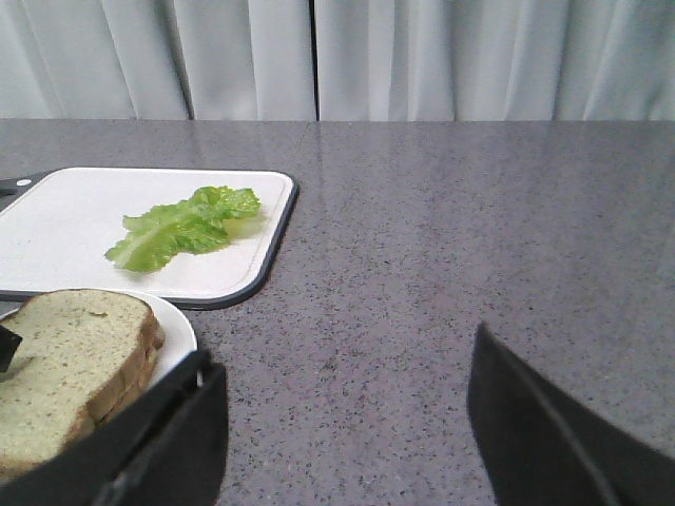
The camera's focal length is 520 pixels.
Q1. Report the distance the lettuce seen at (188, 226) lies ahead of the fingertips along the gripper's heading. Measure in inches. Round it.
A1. around 15 inches

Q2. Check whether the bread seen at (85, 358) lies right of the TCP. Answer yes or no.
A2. no

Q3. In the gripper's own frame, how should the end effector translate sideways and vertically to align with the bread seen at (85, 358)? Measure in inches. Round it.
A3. 6 inches left; 4 inches down

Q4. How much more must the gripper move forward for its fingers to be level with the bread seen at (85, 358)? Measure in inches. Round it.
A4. around 7 inches

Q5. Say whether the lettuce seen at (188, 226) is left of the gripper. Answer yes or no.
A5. yes

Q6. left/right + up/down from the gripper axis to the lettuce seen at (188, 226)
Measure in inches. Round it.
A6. 6 inches left; 4 inches down

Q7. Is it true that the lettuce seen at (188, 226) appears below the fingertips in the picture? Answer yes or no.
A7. no

